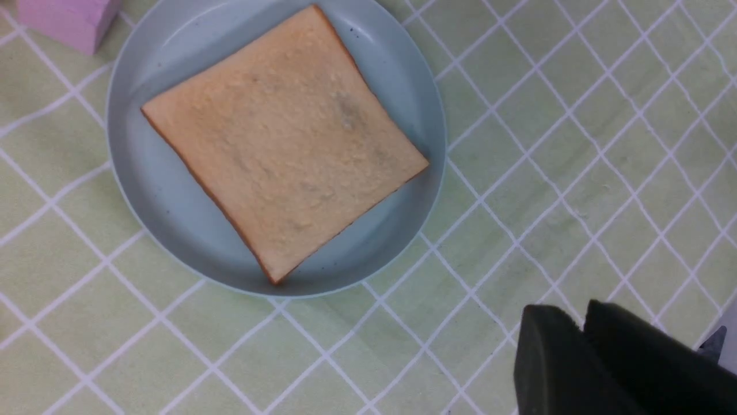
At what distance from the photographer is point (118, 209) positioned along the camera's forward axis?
27.7 cm

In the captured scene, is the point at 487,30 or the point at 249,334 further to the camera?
the point at 487,30

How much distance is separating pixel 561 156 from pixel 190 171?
252 millimetres

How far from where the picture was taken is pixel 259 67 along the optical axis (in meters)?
0.294

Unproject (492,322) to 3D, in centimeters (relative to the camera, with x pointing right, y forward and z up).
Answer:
(8.0, 34.3, -7.1)

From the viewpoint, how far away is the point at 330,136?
0.992 feet

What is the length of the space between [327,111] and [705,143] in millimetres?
315

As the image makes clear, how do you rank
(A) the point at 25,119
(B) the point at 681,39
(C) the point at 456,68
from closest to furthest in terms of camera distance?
1. (A) the point at 25,119
2. (C) the point at 456,68
3. (B) the point at 681,39

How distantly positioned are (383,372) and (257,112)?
170 millimetres

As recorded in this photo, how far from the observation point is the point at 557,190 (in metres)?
0.370

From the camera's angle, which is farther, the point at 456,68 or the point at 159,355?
the point at 456,68

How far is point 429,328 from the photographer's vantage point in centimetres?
32.8

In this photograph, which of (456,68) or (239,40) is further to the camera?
(456,68)

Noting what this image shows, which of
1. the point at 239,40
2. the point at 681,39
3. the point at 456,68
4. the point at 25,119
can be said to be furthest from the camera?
the point at 681,39

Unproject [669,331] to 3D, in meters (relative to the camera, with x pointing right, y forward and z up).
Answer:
(0.222, 0.388, -0.087)

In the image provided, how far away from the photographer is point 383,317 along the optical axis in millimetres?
319

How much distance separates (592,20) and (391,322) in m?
0.274

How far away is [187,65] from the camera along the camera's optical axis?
29.5 centimetres

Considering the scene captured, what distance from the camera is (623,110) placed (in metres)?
0.396

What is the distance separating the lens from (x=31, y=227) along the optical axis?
26.4cm

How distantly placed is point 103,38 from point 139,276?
13.0cm

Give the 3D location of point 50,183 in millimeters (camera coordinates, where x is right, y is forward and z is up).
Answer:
(-165, 269, 16)

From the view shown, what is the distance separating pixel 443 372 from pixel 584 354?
0.819 feet
